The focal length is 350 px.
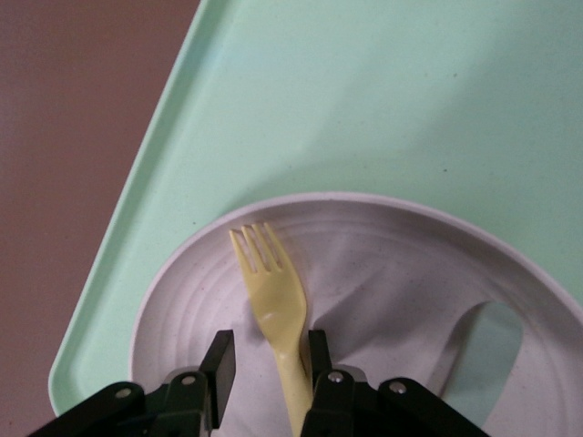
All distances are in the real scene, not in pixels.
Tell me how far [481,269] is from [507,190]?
0.102ft

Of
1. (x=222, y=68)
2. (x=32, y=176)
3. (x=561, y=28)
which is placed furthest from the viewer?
(x=32, y=176)

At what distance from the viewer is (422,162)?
13.7cm

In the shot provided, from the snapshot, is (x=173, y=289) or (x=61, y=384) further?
(x=61, y=384)

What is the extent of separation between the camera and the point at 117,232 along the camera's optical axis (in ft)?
0.582

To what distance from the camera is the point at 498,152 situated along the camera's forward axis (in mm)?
128

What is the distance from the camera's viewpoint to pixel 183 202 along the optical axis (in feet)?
0.563

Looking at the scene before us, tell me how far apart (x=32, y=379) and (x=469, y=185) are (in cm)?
29.1

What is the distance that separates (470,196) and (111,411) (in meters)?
0.140

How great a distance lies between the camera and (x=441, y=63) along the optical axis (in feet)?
0.421

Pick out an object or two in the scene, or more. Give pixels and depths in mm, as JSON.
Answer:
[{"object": "plate", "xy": [383, 264], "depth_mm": 144}, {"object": "fork", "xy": [273, 296], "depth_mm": 153}]

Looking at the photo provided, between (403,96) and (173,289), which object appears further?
(173,289)

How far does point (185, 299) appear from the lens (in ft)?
0.540

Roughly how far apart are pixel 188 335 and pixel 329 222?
9.1 centimetres

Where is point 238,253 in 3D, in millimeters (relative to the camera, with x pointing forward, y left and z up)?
(149, 24, -14)

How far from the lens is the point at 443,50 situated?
0.127 m

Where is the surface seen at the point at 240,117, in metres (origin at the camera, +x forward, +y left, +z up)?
(0.155, 0.023, 0.045)

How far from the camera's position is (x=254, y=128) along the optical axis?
0.154m
